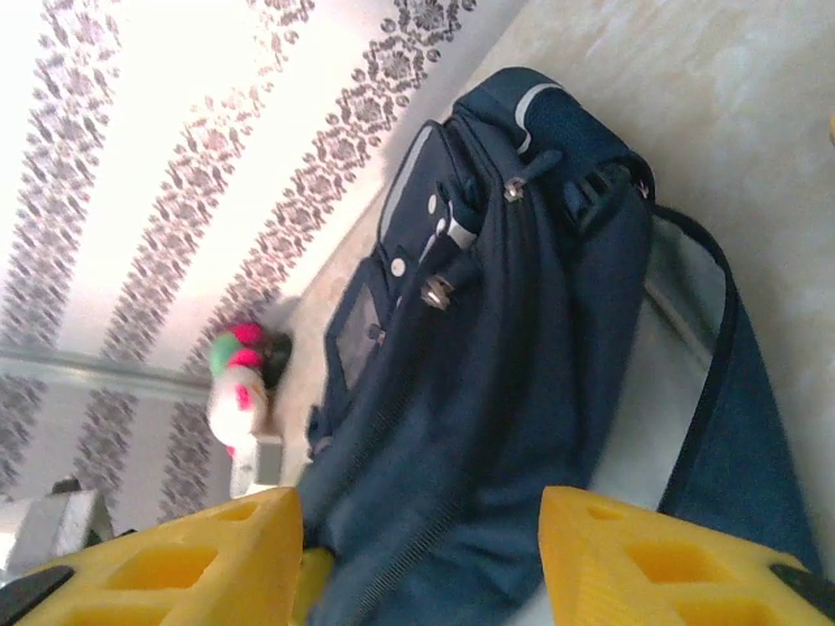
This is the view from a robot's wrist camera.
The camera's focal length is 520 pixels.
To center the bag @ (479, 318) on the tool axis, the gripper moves 26 mm right and 23 mm down.
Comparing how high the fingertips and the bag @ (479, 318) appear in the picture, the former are lower.
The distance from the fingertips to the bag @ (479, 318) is 133 mm.
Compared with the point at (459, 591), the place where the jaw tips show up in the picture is higher.
